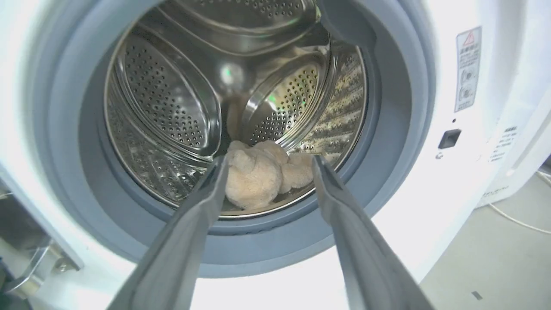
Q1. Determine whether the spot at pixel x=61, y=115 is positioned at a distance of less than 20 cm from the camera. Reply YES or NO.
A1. YES

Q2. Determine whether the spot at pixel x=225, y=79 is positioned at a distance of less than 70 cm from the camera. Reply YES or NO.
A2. YES

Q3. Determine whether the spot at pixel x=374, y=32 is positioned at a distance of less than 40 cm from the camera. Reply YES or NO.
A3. YES

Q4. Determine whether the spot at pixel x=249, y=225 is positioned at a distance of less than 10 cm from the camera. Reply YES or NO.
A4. NO

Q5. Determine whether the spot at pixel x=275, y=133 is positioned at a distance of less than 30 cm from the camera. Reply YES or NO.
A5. NO

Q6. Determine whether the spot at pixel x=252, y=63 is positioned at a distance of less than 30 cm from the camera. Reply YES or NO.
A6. NO

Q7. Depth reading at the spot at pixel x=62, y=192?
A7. About 15.8 cm

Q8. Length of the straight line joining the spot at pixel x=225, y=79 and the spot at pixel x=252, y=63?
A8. About 7.4 cm

